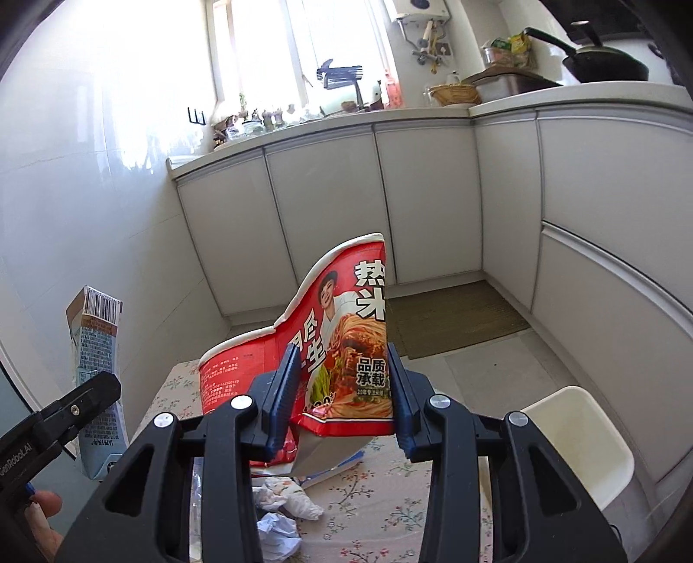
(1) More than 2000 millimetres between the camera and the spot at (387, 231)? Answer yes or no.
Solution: no
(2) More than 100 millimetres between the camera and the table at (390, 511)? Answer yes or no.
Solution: yes
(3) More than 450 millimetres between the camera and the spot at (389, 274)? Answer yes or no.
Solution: yes
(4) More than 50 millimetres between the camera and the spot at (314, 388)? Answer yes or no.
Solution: yes
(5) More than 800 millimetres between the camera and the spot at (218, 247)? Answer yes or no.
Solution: yes
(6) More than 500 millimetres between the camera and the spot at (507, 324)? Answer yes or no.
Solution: yes
